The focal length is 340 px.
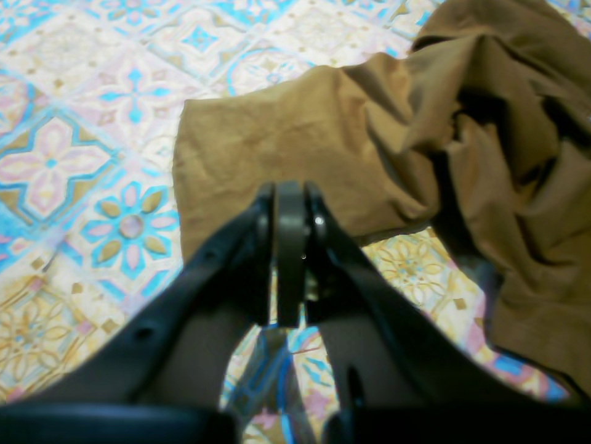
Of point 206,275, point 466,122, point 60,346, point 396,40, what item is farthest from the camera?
point 396,40

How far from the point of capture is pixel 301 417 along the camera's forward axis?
194mm

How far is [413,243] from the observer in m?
0.250

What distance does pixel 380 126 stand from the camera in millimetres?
249

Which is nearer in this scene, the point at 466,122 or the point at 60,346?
the point at 60,346

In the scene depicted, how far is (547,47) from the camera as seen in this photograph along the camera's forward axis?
27.7 centimetres

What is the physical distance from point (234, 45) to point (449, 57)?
0.657 ft

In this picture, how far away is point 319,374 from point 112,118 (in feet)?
0.849

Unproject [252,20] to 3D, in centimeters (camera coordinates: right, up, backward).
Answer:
(-4.5, 21.0, -34.9)

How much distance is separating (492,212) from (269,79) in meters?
0.220

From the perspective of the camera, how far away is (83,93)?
0.948 ft

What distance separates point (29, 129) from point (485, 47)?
1.152ft

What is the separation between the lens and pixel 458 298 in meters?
0.233

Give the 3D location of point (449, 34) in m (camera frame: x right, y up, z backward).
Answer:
(0.136, 0.165, -0.298)

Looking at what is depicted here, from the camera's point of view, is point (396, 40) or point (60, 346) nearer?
point (60, 346)

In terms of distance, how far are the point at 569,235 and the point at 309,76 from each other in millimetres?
224

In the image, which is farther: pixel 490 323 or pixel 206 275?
pixel 490 323

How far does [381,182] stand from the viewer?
226 millimetres

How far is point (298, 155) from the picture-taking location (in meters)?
0.233

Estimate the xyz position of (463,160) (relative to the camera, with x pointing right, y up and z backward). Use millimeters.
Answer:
(113, 41, -228)

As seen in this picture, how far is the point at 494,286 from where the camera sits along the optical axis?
23.9 centimetres

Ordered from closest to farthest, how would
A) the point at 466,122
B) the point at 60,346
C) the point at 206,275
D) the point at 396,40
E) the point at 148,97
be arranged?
the point at 206,275 → the point at 60,346 → the point at 466,122 → the point at 148,97 → the point at 396,40

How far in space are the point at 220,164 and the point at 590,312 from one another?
0.864 ft
